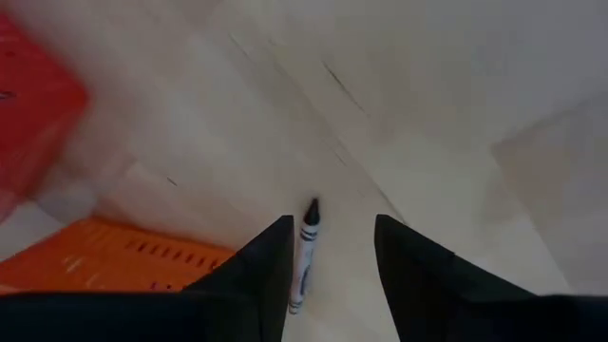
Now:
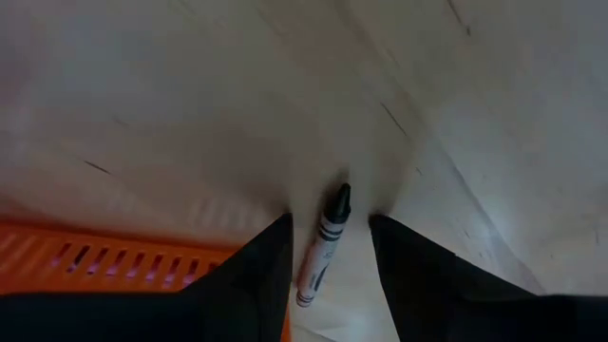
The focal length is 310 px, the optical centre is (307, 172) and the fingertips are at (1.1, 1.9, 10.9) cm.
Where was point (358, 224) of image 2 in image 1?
[328, 227]
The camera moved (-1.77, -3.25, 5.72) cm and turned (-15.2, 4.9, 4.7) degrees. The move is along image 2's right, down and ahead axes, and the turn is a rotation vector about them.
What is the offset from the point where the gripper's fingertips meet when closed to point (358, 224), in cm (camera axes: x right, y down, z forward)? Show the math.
Same point in image 1: (328, 227)
Lens distortion: small
With the camera's turn undone = (328, 227) rotated by (15.2, -4.9, -4.7) degrees = (302, 143)
Disparity in y = 143 - 224 = -81 px
Pixels from centre = 143 - 172 = -29 px
Depth = (focal length * move down - pixels from centre * move ahead) / disparity = (310 * (-3.25) - (-29) * 5.72) / (-81) = (-1007.5 - (-165.88)) / (-81) = -841.62 / (-81) = 10.4 cm
Right of the camera = (x - centre x) * depth / focal length = (358 - 307) * 10.4 / 310 = 1.7 cm
Down from the camera = (y - centre y) * depth / focal length = (224 - 172) * 10.4 / 310 = 1.7 cm
From the fingertips = (right, down, depth) - fingertips = (1.7, 1.7, 10.4) - (1.1, 1.9, 10.9) = (0.6, -0.2, -0.5) cm
Between the fingers? yes
